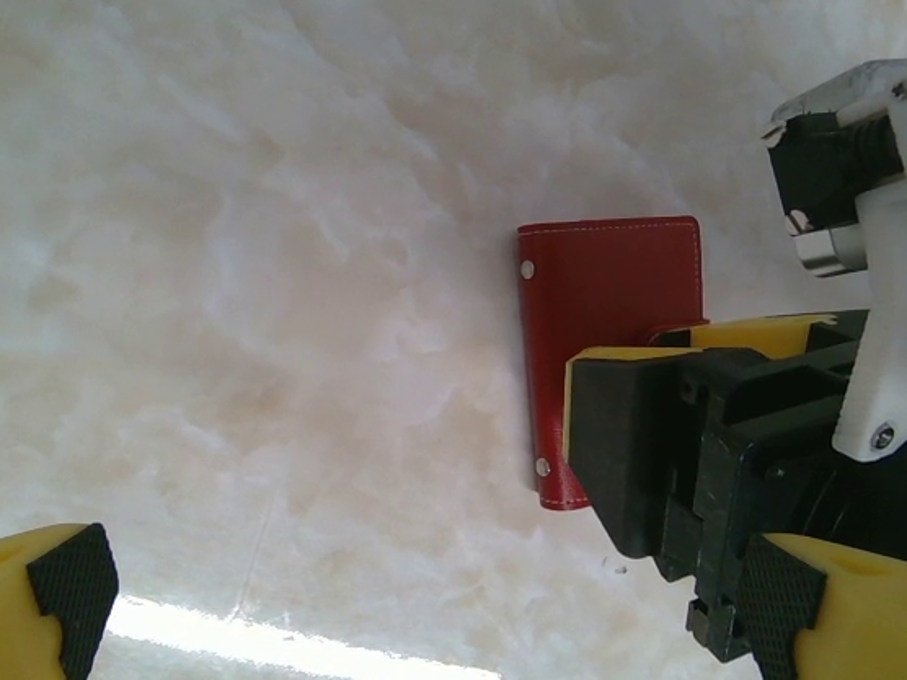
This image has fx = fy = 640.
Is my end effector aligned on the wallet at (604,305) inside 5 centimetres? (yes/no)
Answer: No.
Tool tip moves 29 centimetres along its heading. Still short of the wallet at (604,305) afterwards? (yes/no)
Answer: No.
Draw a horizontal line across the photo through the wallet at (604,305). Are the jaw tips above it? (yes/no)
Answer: No.
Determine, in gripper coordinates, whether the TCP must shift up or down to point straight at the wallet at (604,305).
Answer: Down.
